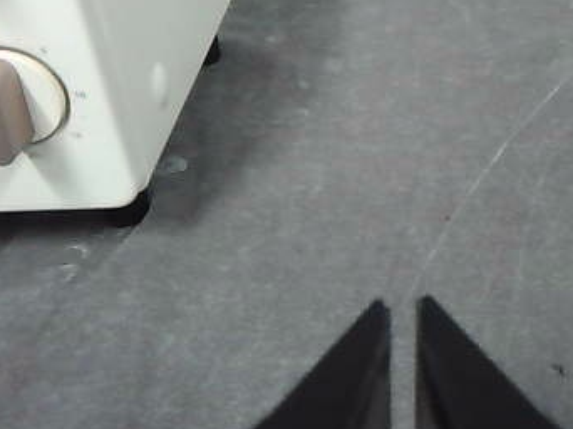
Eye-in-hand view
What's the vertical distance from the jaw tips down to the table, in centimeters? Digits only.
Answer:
11.4
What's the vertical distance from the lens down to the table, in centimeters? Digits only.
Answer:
20.8
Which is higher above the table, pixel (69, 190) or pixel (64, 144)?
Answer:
pixel (64, 144)
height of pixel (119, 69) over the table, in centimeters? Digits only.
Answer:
8.1
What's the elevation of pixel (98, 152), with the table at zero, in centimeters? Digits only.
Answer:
5.3
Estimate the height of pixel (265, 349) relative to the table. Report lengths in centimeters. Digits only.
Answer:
0.0
